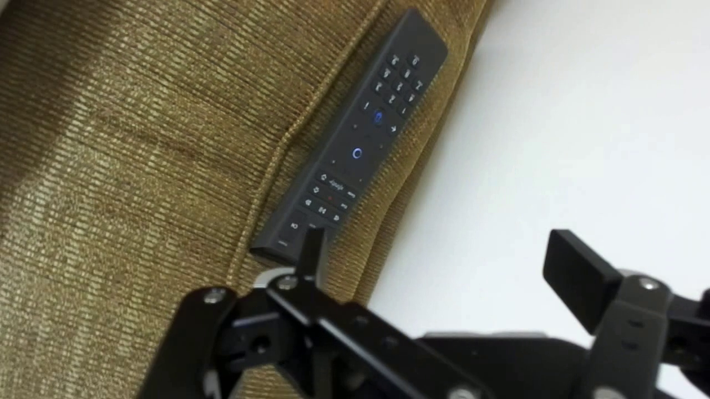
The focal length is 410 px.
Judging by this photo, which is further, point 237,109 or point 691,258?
point 691,258

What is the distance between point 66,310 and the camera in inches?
8.58

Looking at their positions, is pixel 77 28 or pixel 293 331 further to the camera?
pixel 77 28

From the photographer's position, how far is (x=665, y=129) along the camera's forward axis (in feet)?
1.076

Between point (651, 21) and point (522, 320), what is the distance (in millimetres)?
289

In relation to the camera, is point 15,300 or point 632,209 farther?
point 632,209

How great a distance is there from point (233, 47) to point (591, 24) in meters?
0.344

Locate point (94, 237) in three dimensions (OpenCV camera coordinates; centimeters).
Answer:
(-14.2, 2.0, 22.0)

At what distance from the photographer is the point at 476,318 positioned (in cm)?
36.0

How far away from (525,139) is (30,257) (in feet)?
1.258

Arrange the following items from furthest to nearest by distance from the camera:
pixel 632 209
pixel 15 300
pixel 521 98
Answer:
pixel 521 98, pixel 632 209, pixel 15 300

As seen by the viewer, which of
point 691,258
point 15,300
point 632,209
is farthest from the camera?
point 632,209

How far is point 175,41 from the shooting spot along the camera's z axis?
0.224m

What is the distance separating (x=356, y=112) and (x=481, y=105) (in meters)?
0.212

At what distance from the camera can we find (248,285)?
260 millimetres

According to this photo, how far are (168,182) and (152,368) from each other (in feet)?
0.543

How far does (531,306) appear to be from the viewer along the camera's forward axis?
34.0cm

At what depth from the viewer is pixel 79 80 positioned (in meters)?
0.218

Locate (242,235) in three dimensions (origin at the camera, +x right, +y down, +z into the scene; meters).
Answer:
(-0.070, 0.021, 0.250)

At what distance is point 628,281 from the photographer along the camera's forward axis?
11.7cm

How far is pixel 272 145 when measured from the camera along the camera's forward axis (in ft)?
0.831

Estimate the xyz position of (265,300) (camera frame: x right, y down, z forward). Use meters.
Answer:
(-0.025, 0.027, 0.113)

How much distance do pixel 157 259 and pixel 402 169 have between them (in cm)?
18.7
